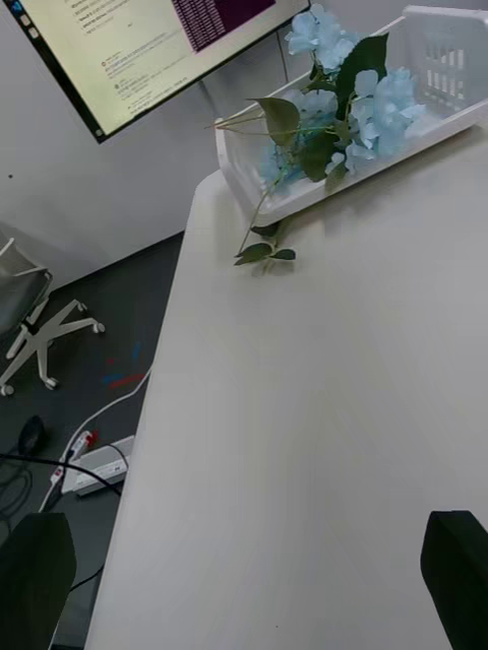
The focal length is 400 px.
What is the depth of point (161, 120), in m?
2.132
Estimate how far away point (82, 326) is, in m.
2.301
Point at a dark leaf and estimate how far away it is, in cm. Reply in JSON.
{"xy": [282, 120], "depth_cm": 55.6}
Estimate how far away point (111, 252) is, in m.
2.777
